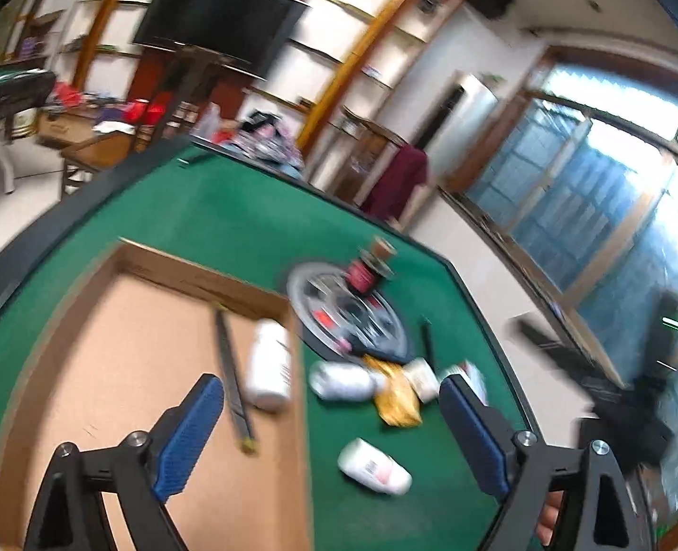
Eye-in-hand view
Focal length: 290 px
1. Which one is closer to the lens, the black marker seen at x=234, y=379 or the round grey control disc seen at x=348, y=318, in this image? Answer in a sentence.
Between the black marker seen at x=234, y=379 and the round grey control disc seen at x=348, y=318, the one that comes first in depth is the black marker.
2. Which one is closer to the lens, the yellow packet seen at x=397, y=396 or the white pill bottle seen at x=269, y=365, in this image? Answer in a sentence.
Between the yellow packet seen at x=397, y=396 and the white pill bottle seen at x=269, y=365, the one that comes first in depth is the white pill bottle.
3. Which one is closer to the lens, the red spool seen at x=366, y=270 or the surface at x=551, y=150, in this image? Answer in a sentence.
Between the red spool seen at x=366, y=270 and the surface at x=551, y=150, the one that comes first in depth is the red spool seen at x=366, y=270.
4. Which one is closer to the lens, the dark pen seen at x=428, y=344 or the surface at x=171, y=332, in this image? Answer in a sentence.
Between the dark pen seen at x=428, y=344 and the surface at x=171, y=332, the one that comes first in depth is the surface at x=171, y=332.
